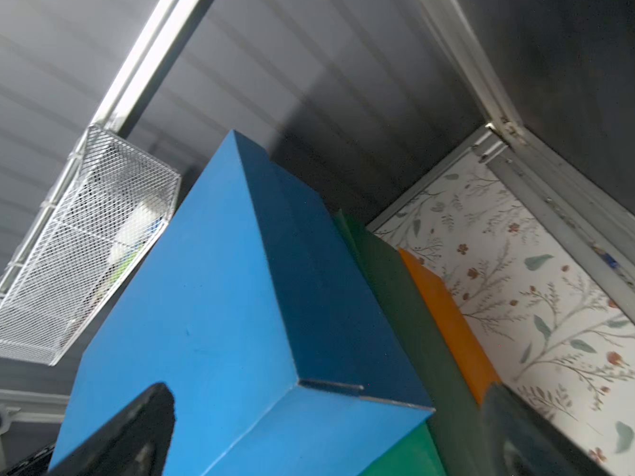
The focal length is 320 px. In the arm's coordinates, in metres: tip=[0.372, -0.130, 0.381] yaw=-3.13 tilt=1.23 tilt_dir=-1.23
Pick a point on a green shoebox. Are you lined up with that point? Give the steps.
Green shoebox: pixel (457, 434)
Going straight down, the gripper lands at: (584, 456)
Gap right in the picture ≈ -0.040 m
Gap up in the picture ≈ 0.006 m
Picture right, in the arm's axes = (cos(yaw), sin(yaw)) = (cos(-3.13), sin(-3.13)) = (-1.000, -0.012)
Picture up, in the arm's axes = (-sin(yaw), cos(yaw)) = (0.012, -1.000)
Move = gap right × picture right + gap up × picture up = -0.040 × (-1.000, -0.012) + 0.006 × (0.012, -1.000) = (0.040, -0.006) m
New position = tip + move = (0.372, -0.130) + (0.040, -0.006) = (0.412, -0.136) m
Length of the move = √(0.040² + (-0.006)²) = 0.040 m
Lined up (within 0.02 m)? 0.040 ≥ 0.02, so no
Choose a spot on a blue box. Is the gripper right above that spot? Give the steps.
Blue box: pixel (248, 319)
Going straight down, the gripper lands at: (584, 456)
Gap right in the picture ≈ -0.071 m
Gap up in the picture ≈ 0.045 m
Picture right, in the arm's axes = (cos(yaw), sin(yaw)) = (cos(-3.13), sin(-3.13)) = (-1.000, -0.012)
Picture up, in the arm's axes = (-sin(yaw), cos(yaw)) = (0.012, -1.000)
Move = gap right × picture right + gap up × picture up = -0.071 × (-1.000, -0.012) + 0.045 × (0.012, -1.000) = (0.072, -0.044) m
New position = tip + move = (0.372, -0.130) + (0.072, -0.044) = (0.444, -0.174) m
Length of the move = √(0.072² + (-0.044)²) = 0.084 m
Lined up (within 0.02 m)? 0.084 ≥ 0.02, so no
